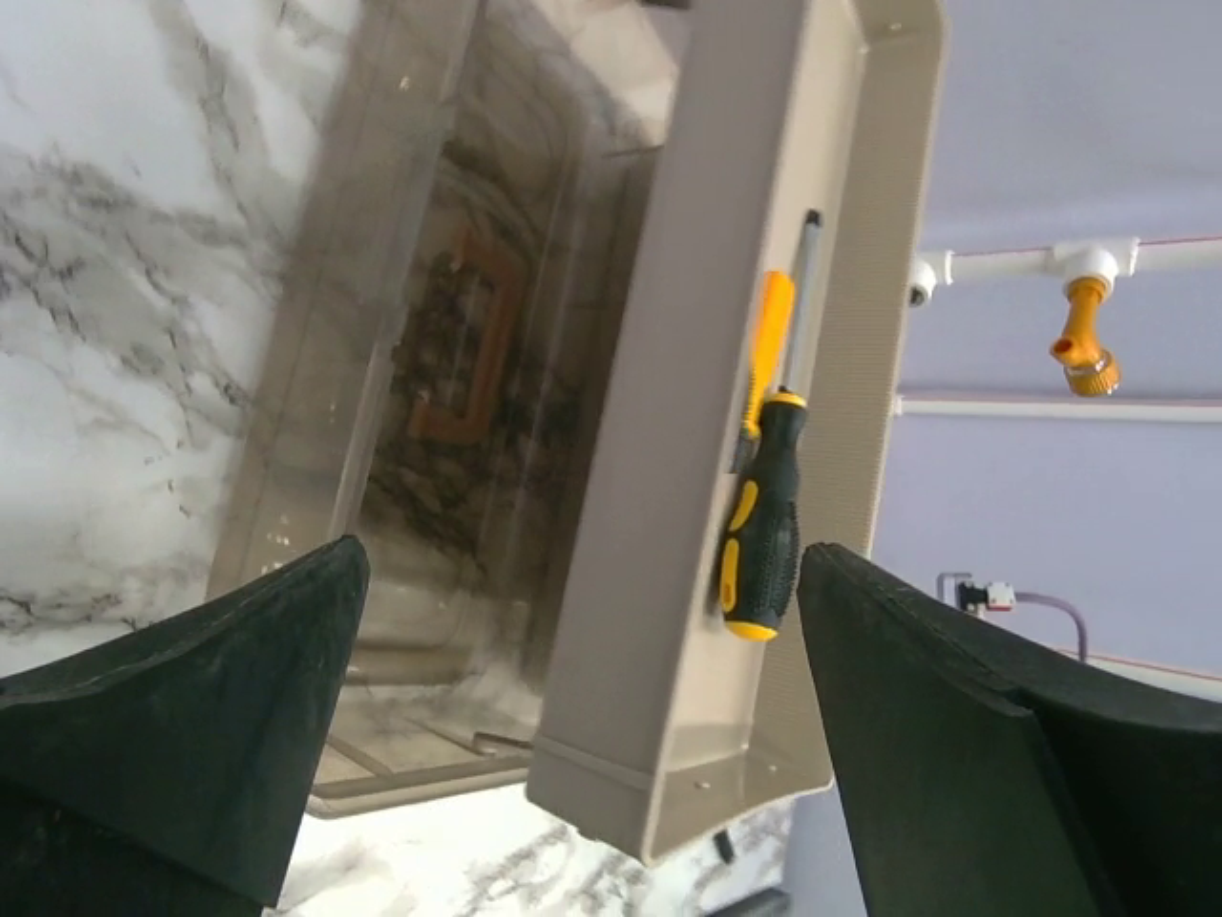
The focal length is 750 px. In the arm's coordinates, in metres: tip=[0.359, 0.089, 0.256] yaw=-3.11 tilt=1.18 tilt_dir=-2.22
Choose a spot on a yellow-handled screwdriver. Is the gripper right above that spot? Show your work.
Yellow-handled screwdriver: at (760, 545)
Going straight down, the gripper lands at: (76, 495)
Gap right in the picture ≈ 0.133 m
Gap up in the picture ≈ -0.018 m
Picture right, in the arm's axes = (cos(yaw), sin(yaw)) = (cos(-3.11), sin(-3.11)) = (-1.000, -0.032)
Picture up, in the arm's axes = (-sin(yaw), cos(yaw)) = (0.032, -1.000)
Move = gap right * picture right + gap up * picture up = 0.133 * (-1.000, -0.032) + (-0.018) * (0.032, -1.000) = (-0.134, 0.014) m
New position = tip + move = (0.359, 0.089) + (-0.134, 0.014) = (0.225, 0.103) m
Length of the move = sqrt((-0.134)^2 + 0.014^2) = 0.135 m
Lined up (within 0.02 m)? 0.135 >= 0.02, so no
